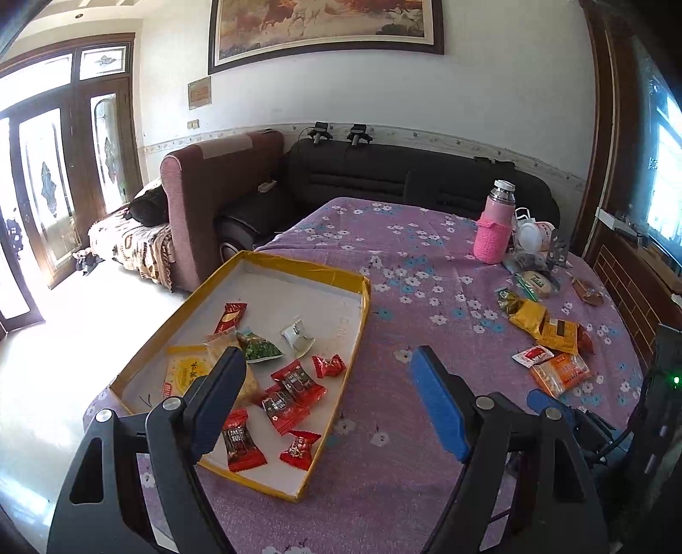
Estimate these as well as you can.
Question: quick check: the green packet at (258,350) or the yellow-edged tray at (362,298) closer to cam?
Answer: The green packet, I think.

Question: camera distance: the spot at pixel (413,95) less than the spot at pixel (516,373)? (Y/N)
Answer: N

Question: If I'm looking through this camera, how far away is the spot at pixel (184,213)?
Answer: It's roughly 119 centimetres from the lens.

